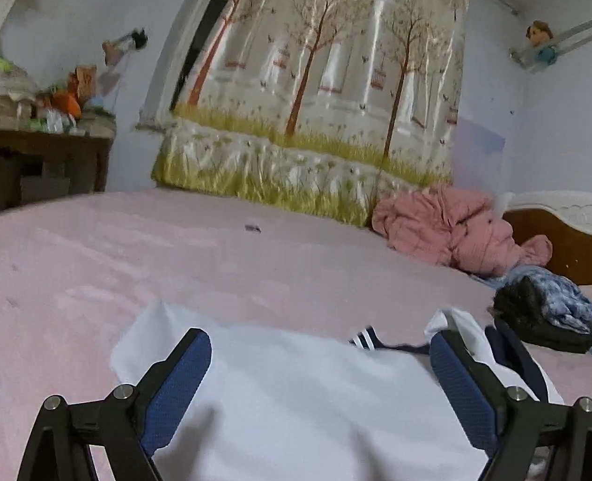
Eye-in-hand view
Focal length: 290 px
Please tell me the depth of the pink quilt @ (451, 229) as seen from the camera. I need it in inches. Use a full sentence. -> From where the picture was taken, the pink quilt @ (451, 229) is about 44.2 in away.
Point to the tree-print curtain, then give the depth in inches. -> (320, 93), 52.8 in
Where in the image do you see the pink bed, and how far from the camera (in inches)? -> (85, 276), 13.7 in
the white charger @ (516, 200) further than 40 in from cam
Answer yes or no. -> There isn't a white charger in this view.
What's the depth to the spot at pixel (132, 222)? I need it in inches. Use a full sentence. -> The spot at pixel (132, 222) lies at roughly 25.7 in from the camera.
